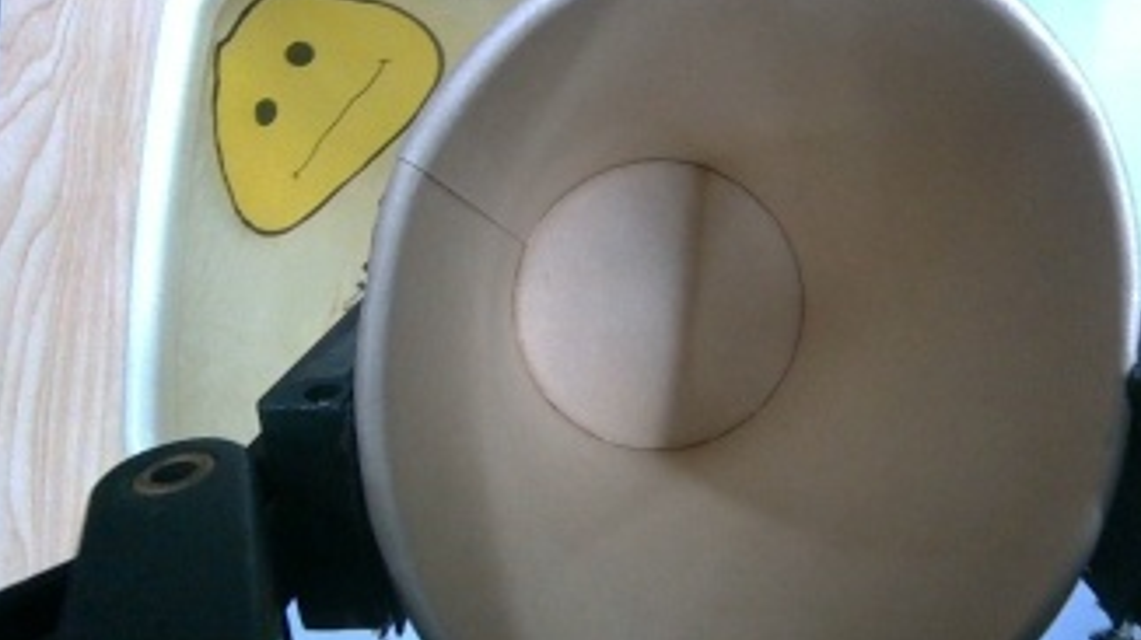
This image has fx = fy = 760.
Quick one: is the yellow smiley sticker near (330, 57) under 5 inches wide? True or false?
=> true
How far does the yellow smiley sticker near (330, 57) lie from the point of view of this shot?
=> 22.9 centimeters
